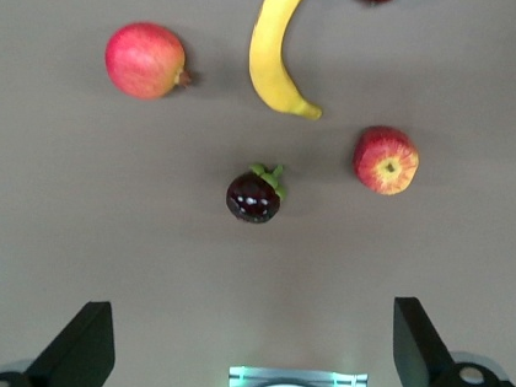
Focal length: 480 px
If the pinkish-red round fruit at pixel (x=144, y=54) slid sideways at a constant speed, which way, left or right, would get it out of the photo later?
Options: right | left
right
To slide the pinkish-red round fruit at pixel (x=144, y=54) toward the centre of the photo, which side of it should you push on, right or left?
Options: right | left
left
